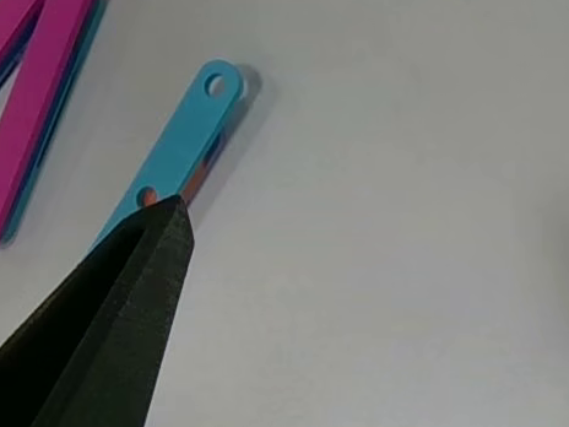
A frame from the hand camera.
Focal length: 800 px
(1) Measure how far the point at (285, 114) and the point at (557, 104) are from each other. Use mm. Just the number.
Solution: 103
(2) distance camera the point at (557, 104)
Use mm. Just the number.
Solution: 261
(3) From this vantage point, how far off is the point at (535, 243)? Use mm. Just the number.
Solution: 255
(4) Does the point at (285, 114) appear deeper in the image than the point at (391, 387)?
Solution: yep
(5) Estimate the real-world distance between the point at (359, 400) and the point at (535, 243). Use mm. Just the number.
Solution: 80
